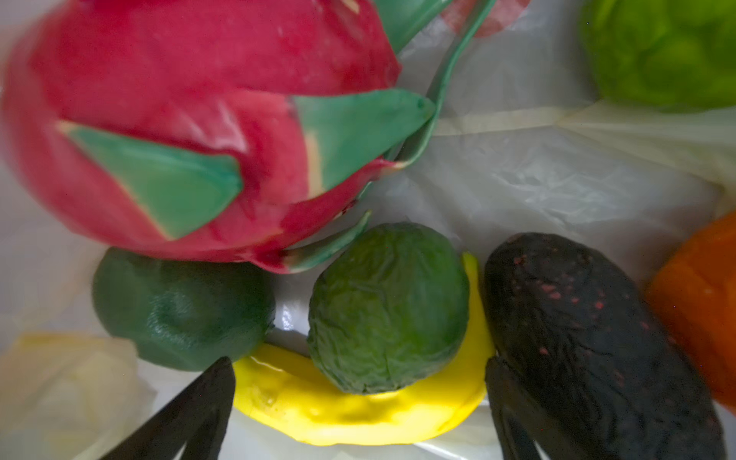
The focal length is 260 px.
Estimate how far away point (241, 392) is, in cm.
13.2
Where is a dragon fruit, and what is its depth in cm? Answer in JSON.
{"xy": [203, 123], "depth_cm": 5.6}
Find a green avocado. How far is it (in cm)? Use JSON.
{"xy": [389, 296], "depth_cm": 9.1}
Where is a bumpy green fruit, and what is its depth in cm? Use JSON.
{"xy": [660, 46], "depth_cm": 7.5}
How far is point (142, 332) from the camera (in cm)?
10.5
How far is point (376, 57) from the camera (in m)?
0.08
